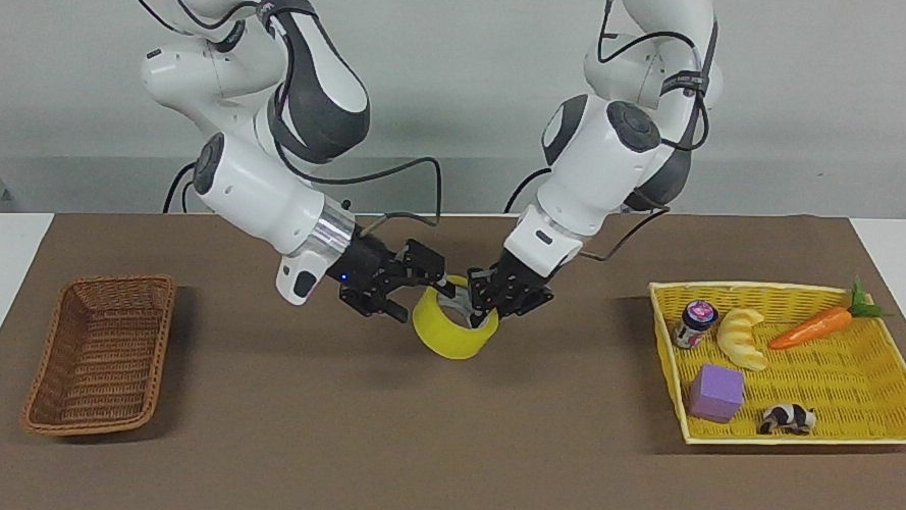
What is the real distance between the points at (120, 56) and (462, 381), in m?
1.305
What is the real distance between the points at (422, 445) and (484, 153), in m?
1.210
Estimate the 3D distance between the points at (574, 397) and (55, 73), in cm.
159.4
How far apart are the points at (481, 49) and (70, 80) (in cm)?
110.1
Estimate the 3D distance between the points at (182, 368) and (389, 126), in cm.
108.1
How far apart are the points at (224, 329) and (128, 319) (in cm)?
16.3
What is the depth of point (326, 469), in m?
0.929
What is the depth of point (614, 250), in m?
1.198
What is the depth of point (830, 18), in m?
1.586
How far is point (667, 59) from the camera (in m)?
0.785
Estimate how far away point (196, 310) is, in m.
1.102
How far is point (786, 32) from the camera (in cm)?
161.0
